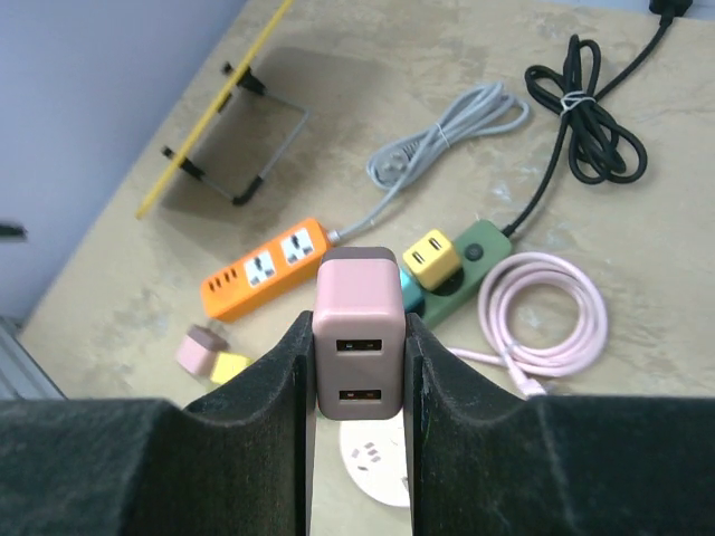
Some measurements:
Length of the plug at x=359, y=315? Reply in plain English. close to 5.5cm
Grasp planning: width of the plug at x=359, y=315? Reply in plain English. Just about 2.5cm.
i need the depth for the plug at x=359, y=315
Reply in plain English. It's 11.9cm away.
